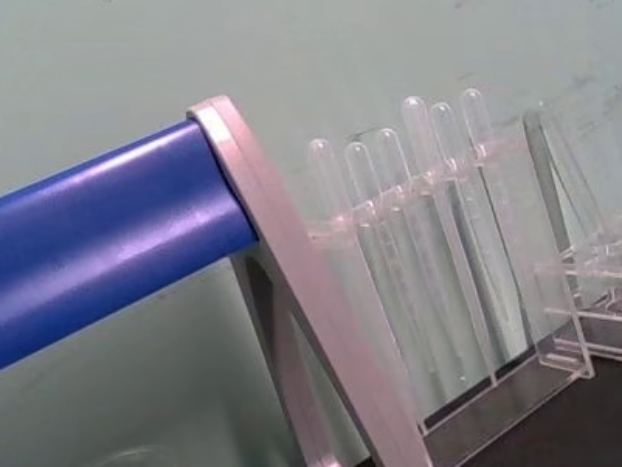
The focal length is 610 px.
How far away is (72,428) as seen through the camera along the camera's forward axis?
401 mm

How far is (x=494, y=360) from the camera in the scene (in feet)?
1.766

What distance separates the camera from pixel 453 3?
0.549 metres

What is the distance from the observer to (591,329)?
0.543m

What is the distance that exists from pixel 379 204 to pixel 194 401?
205 millimetres

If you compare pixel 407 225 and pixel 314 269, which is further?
pixel 407 225

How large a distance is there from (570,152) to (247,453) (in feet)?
1.347

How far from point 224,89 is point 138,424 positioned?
254mm

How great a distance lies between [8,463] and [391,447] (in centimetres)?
25.5

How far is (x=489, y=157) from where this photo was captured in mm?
538

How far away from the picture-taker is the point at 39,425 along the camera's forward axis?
391mm

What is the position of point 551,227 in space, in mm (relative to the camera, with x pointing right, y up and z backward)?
(216, 5, -566)

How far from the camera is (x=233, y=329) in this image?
450 millimetres

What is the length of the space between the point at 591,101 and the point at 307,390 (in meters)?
0.417

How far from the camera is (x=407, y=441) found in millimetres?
326

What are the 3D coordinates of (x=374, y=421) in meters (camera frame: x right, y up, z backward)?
(0.033, -0.099, -0.319)

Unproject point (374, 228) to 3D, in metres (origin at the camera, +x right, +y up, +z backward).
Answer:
(0.049, 0.003, -0.486)

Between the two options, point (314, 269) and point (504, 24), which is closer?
point (314, 269)

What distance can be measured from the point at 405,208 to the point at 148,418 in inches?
10.08

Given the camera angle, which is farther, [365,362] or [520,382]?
[520,382]

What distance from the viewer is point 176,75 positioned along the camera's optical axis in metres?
0.448
